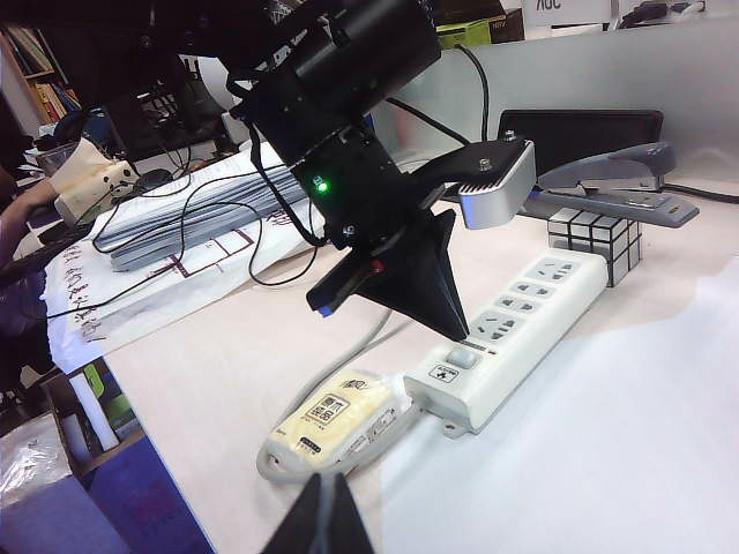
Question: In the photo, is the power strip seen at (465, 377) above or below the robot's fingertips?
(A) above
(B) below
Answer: A

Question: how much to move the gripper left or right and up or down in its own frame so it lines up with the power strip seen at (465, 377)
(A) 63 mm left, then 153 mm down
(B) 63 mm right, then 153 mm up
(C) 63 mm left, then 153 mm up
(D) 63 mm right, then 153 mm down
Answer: D

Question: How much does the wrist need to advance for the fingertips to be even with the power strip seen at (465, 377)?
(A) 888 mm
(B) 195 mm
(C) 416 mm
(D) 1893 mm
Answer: B

